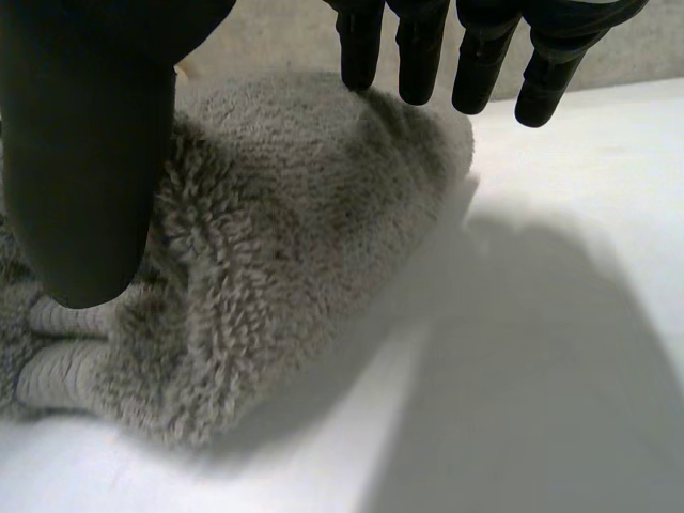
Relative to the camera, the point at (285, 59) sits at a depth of 680 millimeters.
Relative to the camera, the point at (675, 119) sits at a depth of 307 millimeters.
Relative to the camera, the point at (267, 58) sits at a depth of 690 millimeters.
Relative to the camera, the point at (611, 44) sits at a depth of 517 millimeters.
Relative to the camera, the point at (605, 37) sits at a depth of 517 millimeters.
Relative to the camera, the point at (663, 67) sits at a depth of 508 millimeters.
